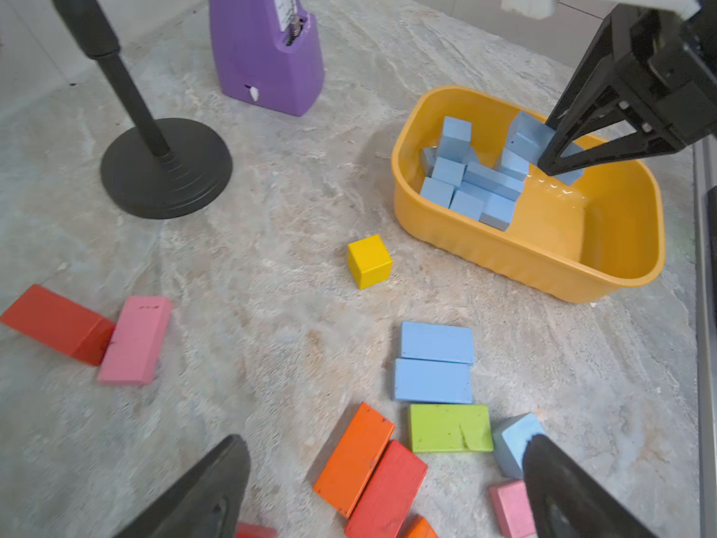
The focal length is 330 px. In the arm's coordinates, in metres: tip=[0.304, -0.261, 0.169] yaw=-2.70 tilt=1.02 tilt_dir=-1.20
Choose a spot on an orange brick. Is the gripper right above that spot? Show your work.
Orange brick: pixel (353, 459)
Where the gripper would land: (365, 459)
Offset right in the picture ≈ -0.009 m
Offset up in the picture ≈ 0.001 m
Picture right, in the arm's axes = (cos(yaw), sin(yaw)) = (cos(-2.70), sin(-2.70)) = (-0.904, -0.427)
Picture up, in the arm's axes = (-sin(yaw), cos(yaw)) = (0.427, -0.904)
Move = offset right · picture right + offset up · picture up = -0.009 · (-0.904, -0.427) + 0.001 · (0.427, -0.904) = (0.009, 0.003) m
Target = tip + move = (0.304, -0.261) + (0.009, 0.003) = (0.313, -0.258) m
Distance to move = √(0.009² + 0.003²) = 0.009 m
Lined up (within 0.02 m)? 0.009 < 0.02, so yes
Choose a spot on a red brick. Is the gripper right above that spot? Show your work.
Red brick: pixel (389, 490)
Where the gripper would land: (365, 459)
Offset right in the picture ≈ 0.016 m
Offset up in the picture ≈ -0.015 m
Picture right, in the arm's axes = (cos(yaw), sin(yaw)) = (cos(-2.70), sin(-2.70)) = (-0.904, -0.427)
Picture up, in the arm's axes = (-sin(yaw), cos(yaw)) = (0.427, -0.904)
Move = offset right · picture right + offset up · picture up = 0.016 · (-0.904, -0.427) + (-0.015) · (0.427, -0.904) = (-0.021, 0.007) m
Target = tip + move = (0.304, -0.261) + (-0.021, 0.007) = (0.283, -0.254) m
Distance to move = √((-0.021)² + 0.007²) = 0.022 m
Lined up (within 0.02 m)? 0.022 ≥ 0.02, so no
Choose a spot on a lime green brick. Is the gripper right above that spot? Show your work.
Lime green brick: pixel (449, 426)
Where the gripper would land: (365, 459)
Offset right in the picture ≈ 0.058 m
Offset up in the picture ≈ 0.019 m
Picture right, in the arm's axes = (cos(yaw), sin(yaw)) = (cos(-2.70), sin(-2.70)) = (-0.904, -0.427)
Picture up, in the arm's axes = (-sin(yaw), cos(yaw)) = (0.427, -0.904)
Move = offset right · picture right + offset up · picture up = 0.058 · (-0.904, -0.427) + 0.019 · (0.427, -0.904) = (-0.044, -0.042) m
Target = tip + move = (0.304, -0.261) + (-0.044, -0.042) = (0.260, -0.303) m
Distance to move = √((-0.044)² + (-0.042)²) = 0.061 m
Lined up (within 0.02 m)? 0.061 ≥ 0.02, so no
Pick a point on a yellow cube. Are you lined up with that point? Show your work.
Yellow cube: pixel (369, 261)
Where the gripper would land: (365, 459)
Offset right in the picture ≈ -0.003 m
Offset up in the picture ≈ 0.130 m
Picture right, in the arm's axes = (cos(yaw), sin(yaw)) = (cos(-2.70), sin(-2.70)) = (-0.904, -0.427)
Picture up, in the arm's axes = (-sin(yaw), cos(yaw)) = (0.427, -0.904)
Move = offset right · picture right + offset up · picture up = -0.003 · (-0.904, -0.427) + 0.130 · (0.427, -0.904) = (0.058, -0.116) m
Target = tip + move = (0.304, -0.261) + (0.058, -0.116) = (0.362, -0.377) m
Distance to move = √(0.058² + (-0.116)²) = 0.130 m
Lined up (within 0.02 m)? 0.130 ≥ 0.02, so no
